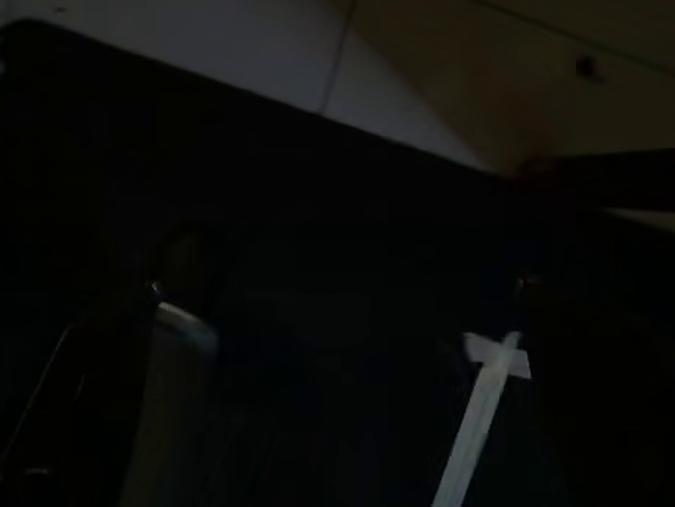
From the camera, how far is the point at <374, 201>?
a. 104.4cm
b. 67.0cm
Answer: b
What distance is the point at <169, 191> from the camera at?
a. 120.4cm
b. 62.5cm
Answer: b
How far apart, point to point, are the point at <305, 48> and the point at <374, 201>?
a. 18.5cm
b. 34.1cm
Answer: a
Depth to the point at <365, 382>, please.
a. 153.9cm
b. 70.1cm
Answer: b
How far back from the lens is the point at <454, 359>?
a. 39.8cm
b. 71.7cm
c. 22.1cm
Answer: b
